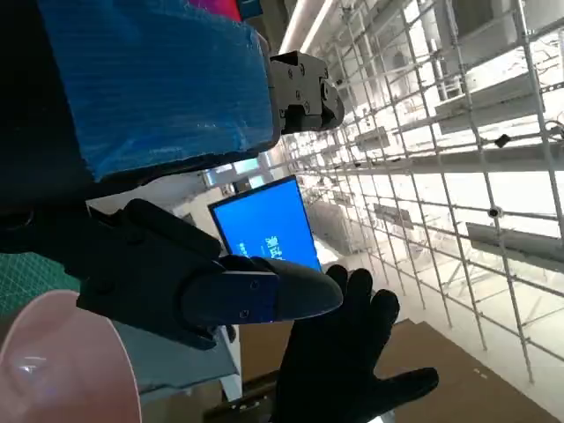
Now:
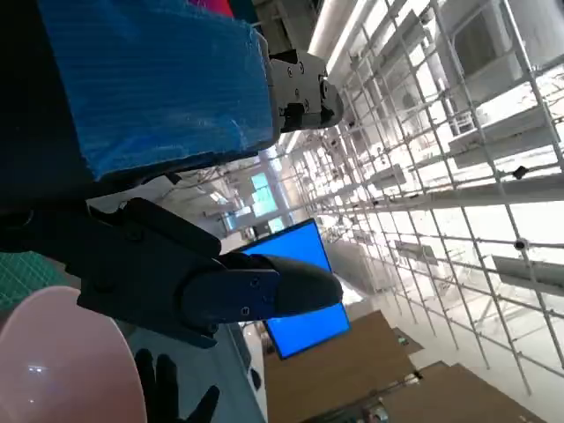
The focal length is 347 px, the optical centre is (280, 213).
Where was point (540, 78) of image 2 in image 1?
[534, 44]
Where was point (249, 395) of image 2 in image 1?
[223, 347]
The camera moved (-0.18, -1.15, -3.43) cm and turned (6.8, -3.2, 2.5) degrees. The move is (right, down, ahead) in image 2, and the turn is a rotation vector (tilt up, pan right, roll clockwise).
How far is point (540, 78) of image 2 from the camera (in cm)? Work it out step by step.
In image 1: (534, 44)
Lens distortion: small
Without the rotation = (534, 44) rotated by (-6.8, 3.2, -2.5) degrees = (544, 76)
Parallax in x = 544 - 540 = 4 px, too small to triangulate
Depth ≈ 232.6 cm
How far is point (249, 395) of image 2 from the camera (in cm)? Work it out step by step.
In image 1: (223, 347)
Lens distortion: small
Without the rotation = (223, 347) rotated by (-6.8, 3.2, -2.5) degrees = (247, 398)
Parallax in y = 398 - 395 = 3 px, too small to triangulate
Depth ≈ 110.5 cm
